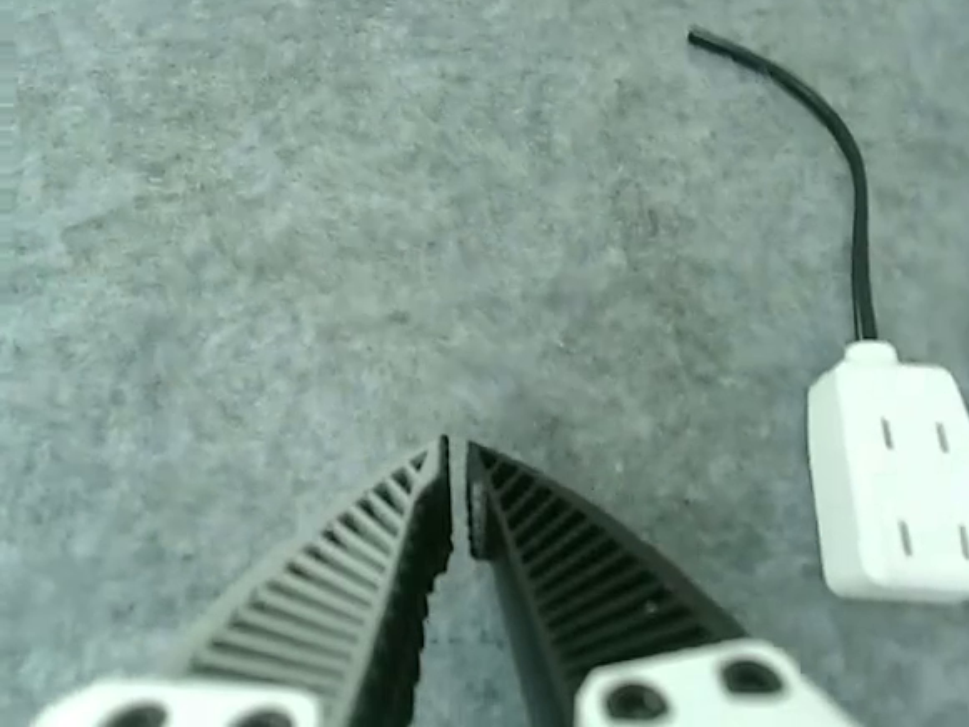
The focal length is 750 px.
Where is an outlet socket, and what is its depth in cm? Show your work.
Pixel: (904, 486)
Edges: (887, 344), (919, 601)
Apparent size = sqrt((919 - 887)^2 + (601 - 344)^2) = 259 px
Real size ≈ 5.7 cm
Distance from the camera = focal length * real size / apparent size = 750 * 5.7 / 259 = 16.5 cm
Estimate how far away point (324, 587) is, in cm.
9.0
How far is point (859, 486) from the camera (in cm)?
15.1
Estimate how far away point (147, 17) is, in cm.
23.3
